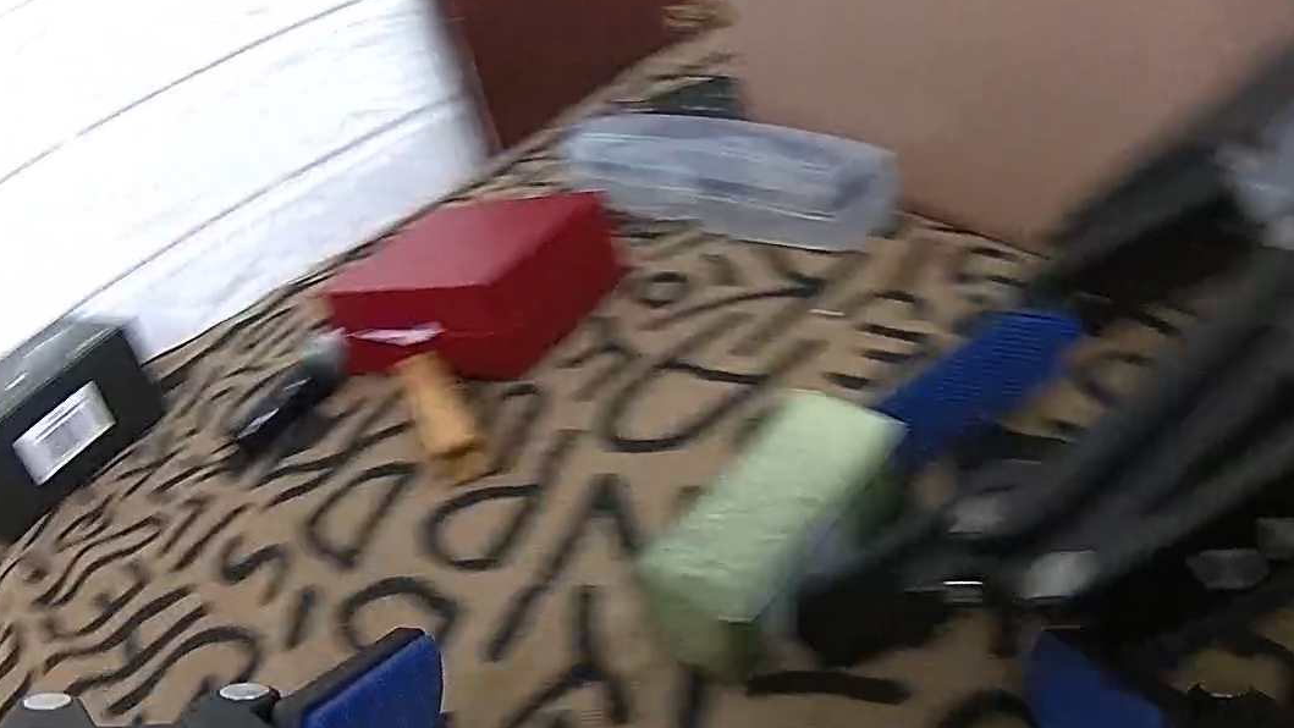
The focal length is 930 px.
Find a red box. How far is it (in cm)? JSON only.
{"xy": [501, 276], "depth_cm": 26.5}
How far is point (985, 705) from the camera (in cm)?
15.1
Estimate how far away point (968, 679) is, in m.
0.157
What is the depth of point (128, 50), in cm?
35.4
